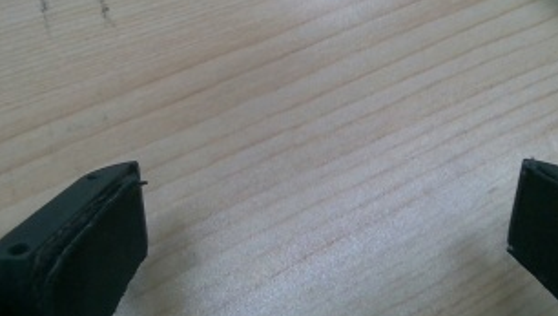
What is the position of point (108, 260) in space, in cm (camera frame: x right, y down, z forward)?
(-3.2, 1.9, 7.4)

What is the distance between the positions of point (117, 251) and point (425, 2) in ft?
0.44

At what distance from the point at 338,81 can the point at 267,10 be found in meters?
0.04

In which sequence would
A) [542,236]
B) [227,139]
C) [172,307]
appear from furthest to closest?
[227,139], [172,307], [542,236]

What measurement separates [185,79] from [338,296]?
0.09m

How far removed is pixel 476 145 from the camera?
0.12 m

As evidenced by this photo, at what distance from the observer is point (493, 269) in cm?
10.6

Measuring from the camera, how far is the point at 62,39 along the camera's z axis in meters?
0.14

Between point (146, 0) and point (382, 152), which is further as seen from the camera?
point (146, 0)

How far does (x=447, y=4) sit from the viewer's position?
14.6cm

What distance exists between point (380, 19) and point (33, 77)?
0.409ft

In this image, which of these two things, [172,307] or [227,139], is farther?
[227,139]

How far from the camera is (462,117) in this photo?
0.408 feet

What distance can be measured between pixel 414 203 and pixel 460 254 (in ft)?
0.06

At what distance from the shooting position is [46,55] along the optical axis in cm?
14.2

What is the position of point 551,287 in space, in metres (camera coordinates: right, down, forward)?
(0.056, 0.027, 0.081)

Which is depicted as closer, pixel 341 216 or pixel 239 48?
pixel 341 216

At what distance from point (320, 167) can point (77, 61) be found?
0.09 m

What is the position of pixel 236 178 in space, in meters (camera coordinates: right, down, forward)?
(-0.013, 0.006, 0.118)

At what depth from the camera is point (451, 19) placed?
0.14m

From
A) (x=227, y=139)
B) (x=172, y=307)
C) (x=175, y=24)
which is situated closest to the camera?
(x=172, y=307)

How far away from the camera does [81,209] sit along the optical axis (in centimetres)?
6.8

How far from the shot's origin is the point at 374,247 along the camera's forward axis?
0.358 feet
